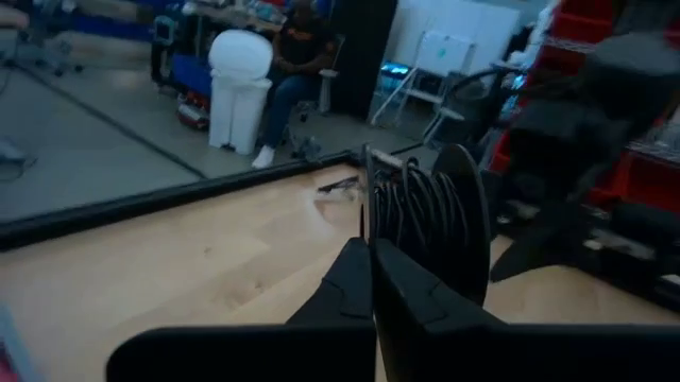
<question>How far back from the lens is the small flat-flanged black spool seen at [457, 277], in millimeters? Roughly is fine. Use a full sentence.</question>
<answer>The z-distance from the camera to the small flat-flanged black spool seen at [457, 277] is 120 millimetres.</answer>
<question>hmm, the small flat-flanged black spool seen at [457, 277]... left of my hand or right? Use a full sentence.</question>
<answer>To reach the small flat-flanged black spool seen at [457, 277], the hand has to go right.</answer>
<question>Up or down relative to the camera picture to get the arm pointing at the small flat-flanged black spool seen at [457, 277]? Use a full sentence.</question>
<answer>Seen from the hand camera, aiming at the small flat-flanged black spool seen at [457, 277] calls for a shift down.</answer>
